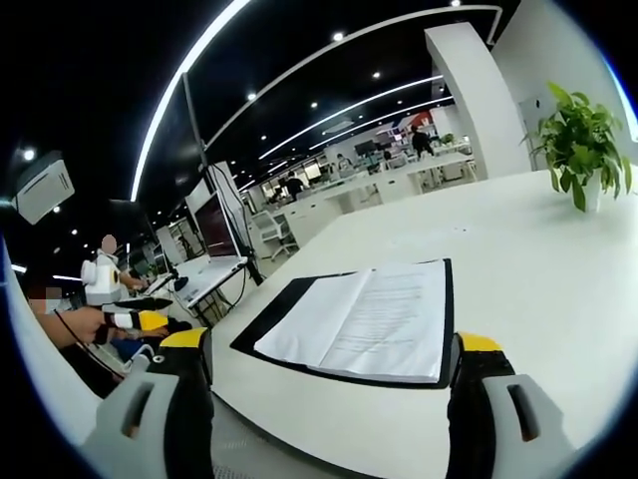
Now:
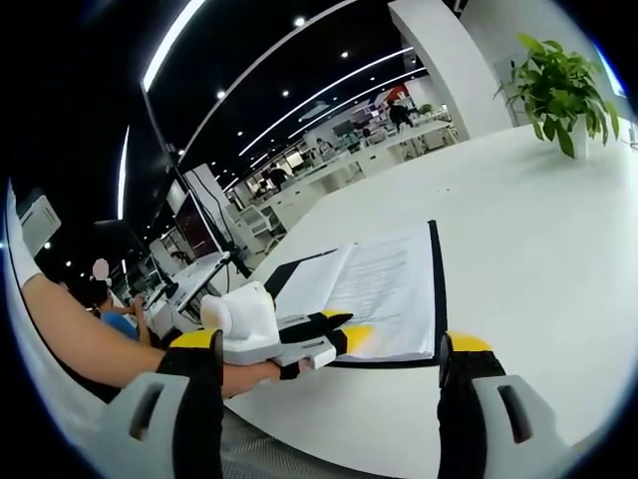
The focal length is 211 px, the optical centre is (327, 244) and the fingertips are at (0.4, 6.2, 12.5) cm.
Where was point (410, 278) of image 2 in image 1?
[424, 310]
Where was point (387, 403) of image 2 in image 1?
[393, 416]
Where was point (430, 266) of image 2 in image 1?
[442, 302]
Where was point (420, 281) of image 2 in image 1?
[432, 314]
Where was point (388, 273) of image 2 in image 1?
[403, 303]
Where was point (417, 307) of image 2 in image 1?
[428, 337]
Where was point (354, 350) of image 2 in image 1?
[367, 367]
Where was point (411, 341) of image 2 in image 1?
[421, 365]
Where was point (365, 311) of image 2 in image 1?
[380, 333]
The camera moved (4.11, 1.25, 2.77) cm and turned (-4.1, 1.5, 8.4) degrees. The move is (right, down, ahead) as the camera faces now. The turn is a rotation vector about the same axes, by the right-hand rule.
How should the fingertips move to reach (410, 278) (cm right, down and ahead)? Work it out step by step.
Match in image 1: (424, 310)
Lens distortion: too large to triangulate
Estimated depth ≈ 29.8 cm
Right of the camera ≈ 12.4 cm
Down from the camera ≈ 5.2 cm
From the fingertips = (right, down, depth) - fingertips = (12.4, 5.2, 29.8) - (0.4, 6.2, 12.5) = (12.0, -1.0, 17.3) cm
If I closed now, would that point be between the fingertips? no
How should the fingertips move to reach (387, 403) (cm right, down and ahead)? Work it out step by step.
Match in image 1: (393, 416)
Lens distortion: too large to triangulate
Estimated depth ≈ 16.8 cm
Right of the camera ≈ 6.2 cm
Down from the camera ≈ 16.7 cm
From the fingertips = (right, down, depth) - fingertips = (6.2, 16.7, 16.8) - (0.4, 6.2, 12.5) = (5.8, 10.5, 4.3) cm
If I closed now, would that point be between the fingertips? no
